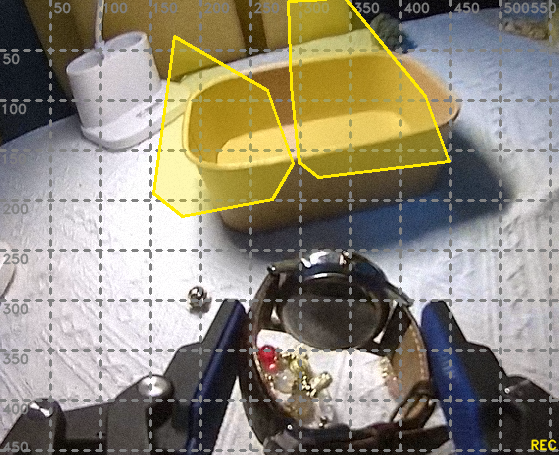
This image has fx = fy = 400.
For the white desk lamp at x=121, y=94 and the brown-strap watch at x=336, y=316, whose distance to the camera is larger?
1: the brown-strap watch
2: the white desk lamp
2
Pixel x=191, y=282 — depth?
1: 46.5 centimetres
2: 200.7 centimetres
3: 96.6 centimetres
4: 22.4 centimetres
4
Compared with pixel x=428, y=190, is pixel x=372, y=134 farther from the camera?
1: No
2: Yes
2
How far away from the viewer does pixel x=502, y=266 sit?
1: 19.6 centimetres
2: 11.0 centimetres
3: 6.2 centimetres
1
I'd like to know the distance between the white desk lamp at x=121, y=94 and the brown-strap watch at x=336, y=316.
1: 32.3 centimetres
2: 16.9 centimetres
1
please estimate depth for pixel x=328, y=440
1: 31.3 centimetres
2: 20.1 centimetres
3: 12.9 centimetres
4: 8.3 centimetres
4
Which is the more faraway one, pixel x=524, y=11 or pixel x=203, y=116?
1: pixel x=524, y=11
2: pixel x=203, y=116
1
